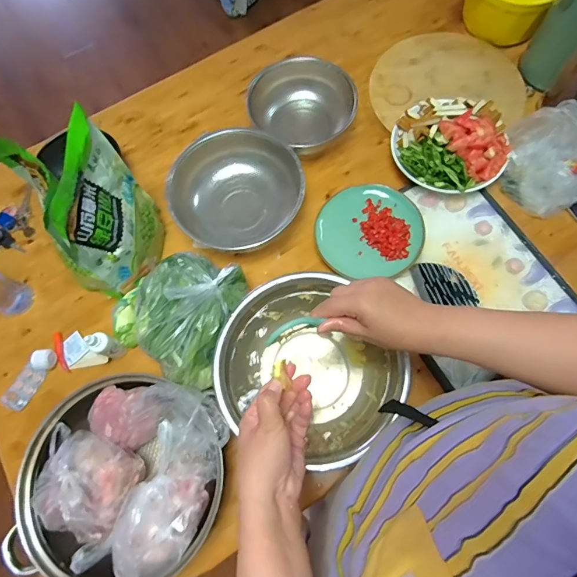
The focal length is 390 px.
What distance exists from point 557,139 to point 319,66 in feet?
1.561

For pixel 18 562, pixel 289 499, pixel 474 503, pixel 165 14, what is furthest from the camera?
pixel 165 14

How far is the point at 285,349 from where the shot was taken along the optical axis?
2.182 feet

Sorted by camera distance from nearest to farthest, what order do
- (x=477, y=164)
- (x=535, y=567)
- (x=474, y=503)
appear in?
(x=535, y=567) → (x=474, y=503) → (x=477, y=164)

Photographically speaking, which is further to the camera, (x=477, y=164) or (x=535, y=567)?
(x=477, y=164)

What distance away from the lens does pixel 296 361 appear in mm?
664

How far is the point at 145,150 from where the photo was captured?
85.1 centimetres

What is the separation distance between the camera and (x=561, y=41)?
0.761 m

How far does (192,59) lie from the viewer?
6.062ft

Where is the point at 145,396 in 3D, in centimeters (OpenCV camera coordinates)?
(-22.0, 16.7, 60.9)

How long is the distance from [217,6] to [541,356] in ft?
7.120

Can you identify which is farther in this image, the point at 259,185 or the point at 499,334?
the point at 259,185

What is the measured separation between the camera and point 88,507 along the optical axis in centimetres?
55.0

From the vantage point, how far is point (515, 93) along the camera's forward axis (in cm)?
83.9

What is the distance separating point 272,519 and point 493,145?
0.703 metres

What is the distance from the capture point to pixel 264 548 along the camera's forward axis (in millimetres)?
346

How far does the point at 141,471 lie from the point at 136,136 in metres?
0.670

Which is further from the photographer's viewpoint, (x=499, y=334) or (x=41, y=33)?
(x=41, y=33)

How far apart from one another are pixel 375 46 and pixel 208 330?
0.790m

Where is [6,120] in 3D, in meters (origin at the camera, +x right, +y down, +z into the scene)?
(-1.263, -0.752, 1.780)

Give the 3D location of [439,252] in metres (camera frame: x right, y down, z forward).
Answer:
(0.278, -0.067, 0.726)

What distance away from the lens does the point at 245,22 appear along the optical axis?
6.369 feet

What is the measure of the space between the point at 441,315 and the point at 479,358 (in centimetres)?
5.7
